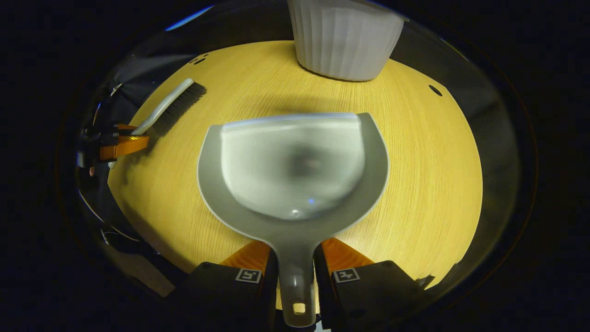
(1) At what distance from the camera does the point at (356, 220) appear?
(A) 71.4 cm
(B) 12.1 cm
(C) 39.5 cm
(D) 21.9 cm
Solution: B
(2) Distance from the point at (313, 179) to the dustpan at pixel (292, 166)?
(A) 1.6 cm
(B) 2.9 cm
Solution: B
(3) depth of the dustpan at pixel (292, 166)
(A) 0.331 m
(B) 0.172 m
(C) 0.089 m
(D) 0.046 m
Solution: B
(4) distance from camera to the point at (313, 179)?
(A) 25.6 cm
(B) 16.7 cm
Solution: B
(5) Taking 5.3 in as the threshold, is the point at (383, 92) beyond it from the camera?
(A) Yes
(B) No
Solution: A
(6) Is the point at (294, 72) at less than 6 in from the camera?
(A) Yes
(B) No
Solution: B
